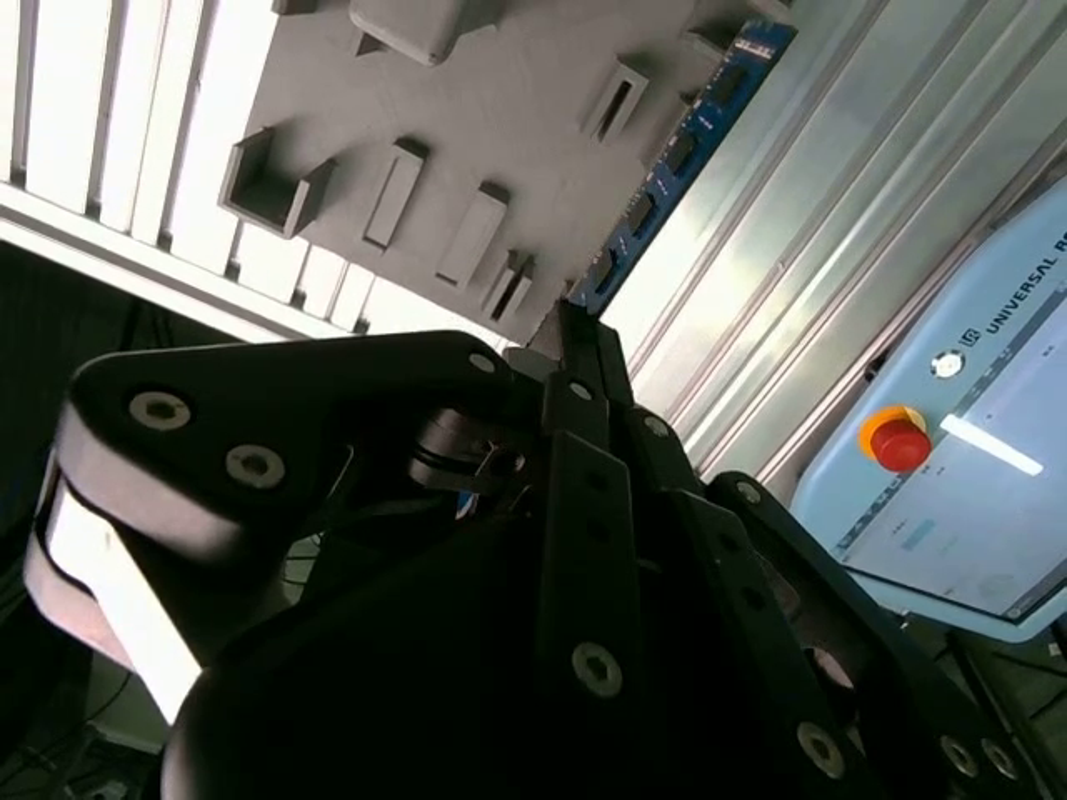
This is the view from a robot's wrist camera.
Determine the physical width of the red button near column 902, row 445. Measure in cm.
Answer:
3.1 cm
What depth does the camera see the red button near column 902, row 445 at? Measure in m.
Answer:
0.361 m
